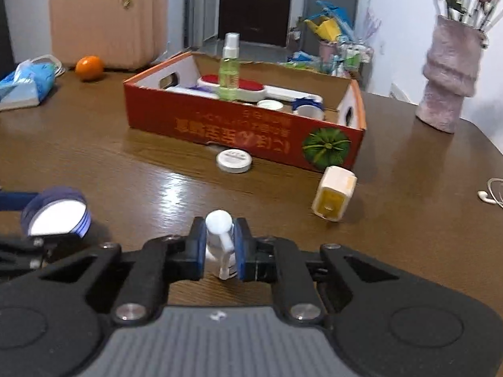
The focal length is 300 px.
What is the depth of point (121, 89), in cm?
56.1
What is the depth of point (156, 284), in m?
0.068
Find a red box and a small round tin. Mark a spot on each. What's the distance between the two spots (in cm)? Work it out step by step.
Red box: at (243, 126), depth ≈ 35.3 cm
Small round tin: at (233, 161), depth ≈ 34.7 cm
Offset across the image ≈ 4.3 cm
Depth offset = 35.3 - 34.7 = 0.6 cm
Straight-line distance = sqrt(offset across the image^2 + depth offset^2) = sqrt(4.3^2 + 0.6^2) = 4.3 cm
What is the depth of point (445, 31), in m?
0.415
